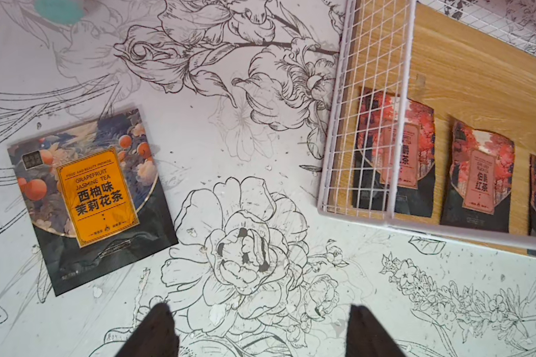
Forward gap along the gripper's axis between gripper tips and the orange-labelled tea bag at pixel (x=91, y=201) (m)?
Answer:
About 0.113 meters, forward only.
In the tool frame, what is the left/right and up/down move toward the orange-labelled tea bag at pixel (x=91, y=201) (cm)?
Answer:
Move 10.9 centimeters to the left and 4.8 centimeters down.
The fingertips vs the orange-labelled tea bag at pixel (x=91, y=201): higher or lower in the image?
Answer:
The fingertips are lower in the image.
